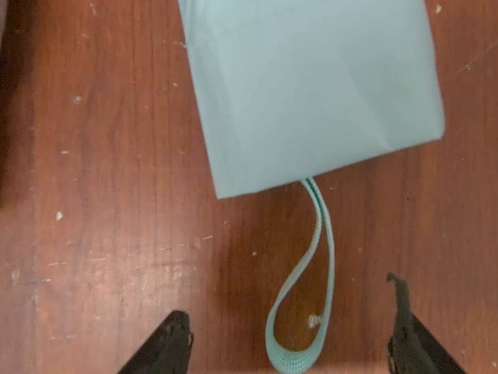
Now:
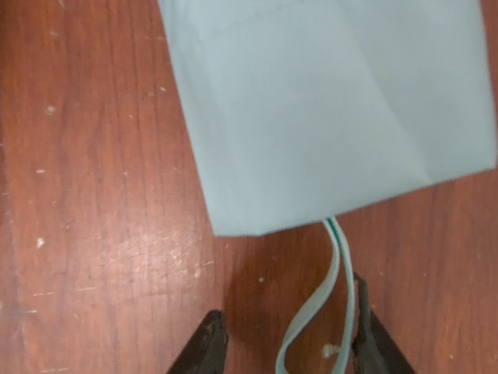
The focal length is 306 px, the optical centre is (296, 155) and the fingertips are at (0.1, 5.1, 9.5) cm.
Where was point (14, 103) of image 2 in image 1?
[47, 93]
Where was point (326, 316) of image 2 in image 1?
[311, 286]
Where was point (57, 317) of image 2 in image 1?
[69, 286]
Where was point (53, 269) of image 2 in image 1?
[69, 240]
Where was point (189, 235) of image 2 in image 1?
[192, 212]
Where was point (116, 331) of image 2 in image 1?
[122, 300]
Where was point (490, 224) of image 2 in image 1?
[452, 206]
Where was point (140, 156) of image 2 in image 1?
[152, 141]
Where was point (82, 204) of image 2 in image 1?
[99, 181]
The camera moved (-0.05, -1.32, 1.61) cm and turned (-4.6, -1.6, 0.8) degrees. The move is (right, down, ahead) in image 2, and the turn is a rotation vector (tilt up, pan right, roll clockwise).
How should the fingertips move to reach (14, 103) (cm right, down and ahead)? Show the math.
Match in image 1: (47, 93)
Lens distortion: small
With the camera's turn undone = (47, 93) rotated by (4.6, 1.6, -0.8) degrees = (55, 72)
Parallax in x = 55 - 14 = 41 px
Pixels from centre = 55 - 296 = -241 px
Depth = (focal length * move right - pixels from centre * move ahead) / parallax = (306 * (-0.05) - (-241) * 1.61) / 41 = (-15.3 - (-388.01)) / 41 = 372.71 / 41 = 9.1 cm
Right of the camera = (x - centre x) * depth / focal length = (14 - 296) * 9.1 / 306 = -8.4 cm
Down from the camera = (y - centre y) * depth / focal length = (103 - 155) * 9.1 / 306 = -1.5 cm
From the fingertips = (right, down, depth) - fingertips = (-8.4, -1.5, 9.1) - (0.1, 5.1, 9.5) = (-8.5, -6.6, -0.4) cm
Would the fingertips close on that exact spot? no
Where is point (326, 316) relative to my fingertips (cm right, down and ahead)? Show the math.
Match in image 1: (311, 286)
Lens distortion: small
With the camera's turn undone = (311, 286) rotated by (4.6, 1.6, -0.8) degrees = (321, 258)
Parallax in y = 258 - 316 = -58 px
Pixels from centre = 258 - 155 = 103 px
Depth = (focal length * move down - pixels from centre * move ahead) / parallax = (306 * (-1.32) - 103 * 1.61) / (-58) = (-403.92 - 165.83) / (-58) = -569.75 / (-58) = 9.8 cm
Right of the camera ≈ 1.0 cm
Down from the camera ≈ 4.8 cm
From the fingertips = (right, down, depth) - fingertips = (1.0, 4.8, 9.8) - (0.1, 5.1, 9.5) = (0.9, -0.3, 0.3) cm
Would the fingertips close on that exact spot? yes
